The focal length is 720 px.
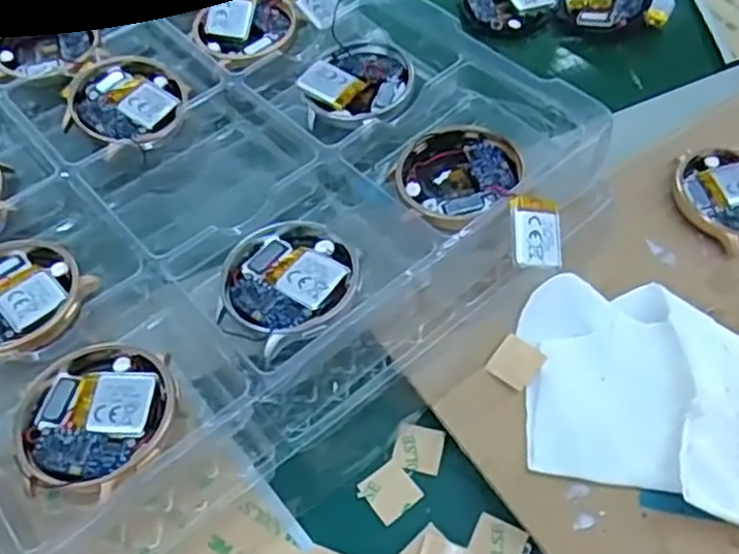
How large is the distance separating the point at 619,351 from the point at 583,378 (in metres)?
0.02

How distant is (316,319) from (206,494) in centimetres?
6.2

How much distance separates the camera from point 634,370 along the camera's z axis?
0.23 metres

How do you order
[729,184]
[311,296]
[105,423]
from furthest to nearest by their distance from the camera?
1. [729,184]
2. [311,296]
3. [105,423]

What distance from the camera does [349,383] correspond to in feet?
0.78

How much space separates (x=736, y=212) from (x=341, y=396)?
0.539 feet

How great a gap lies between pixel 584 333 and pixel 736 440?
0.181 feet

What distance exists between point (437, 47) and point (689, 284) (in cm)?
13.4

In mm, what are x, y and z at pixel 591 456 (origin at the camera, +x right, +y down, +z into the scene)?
(68, 55, 221)

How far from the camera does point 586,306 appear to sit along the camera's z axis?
0.806ft

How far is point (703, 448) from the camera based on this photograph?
216 mm

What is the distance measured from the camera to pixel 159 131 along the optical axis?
0.28 meters

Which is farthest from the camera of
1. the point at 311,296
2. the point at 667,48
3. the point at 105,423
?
the point at 667,48

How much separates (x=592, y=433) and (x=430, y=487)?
0.175 ft

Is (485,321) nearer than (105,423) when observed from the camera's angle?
No

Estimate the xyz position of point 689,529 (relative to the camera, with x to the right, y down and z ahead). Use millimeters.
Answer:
(94, 74, 212)

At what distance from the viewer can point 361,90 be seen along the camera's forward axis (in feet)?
0.94

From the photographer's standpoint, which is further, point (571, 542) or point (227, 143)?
point (227, 143)

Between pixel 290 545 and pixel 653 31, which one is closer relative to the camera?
pixel 290 545

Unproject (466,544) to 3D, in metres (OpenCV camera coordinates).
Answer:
(0.029, 0.080, 0.217)

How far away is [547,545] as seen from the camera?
20.9 cm

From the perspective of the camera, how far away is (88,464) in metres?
0.20

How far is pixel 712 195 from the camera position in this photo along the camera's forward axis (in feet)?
0.91
